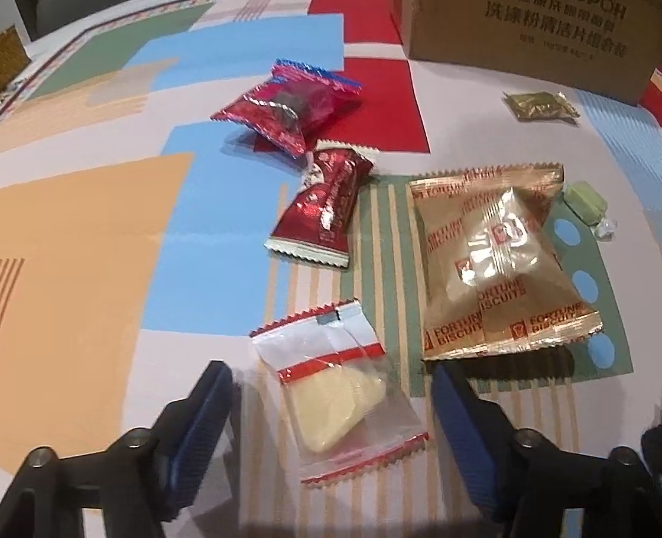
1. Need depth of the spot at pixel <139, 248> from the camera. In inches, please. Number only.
6.3
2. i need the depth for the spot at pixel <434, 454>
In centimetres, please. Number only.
10.9
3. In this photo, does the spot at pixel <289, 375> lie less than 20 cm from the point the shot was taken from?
Yes.
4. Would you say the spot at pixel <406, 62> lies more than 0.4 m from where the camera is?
No.
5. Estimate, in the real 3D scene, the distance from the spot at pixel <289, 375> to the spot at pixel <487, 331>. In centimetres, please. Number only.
6.9
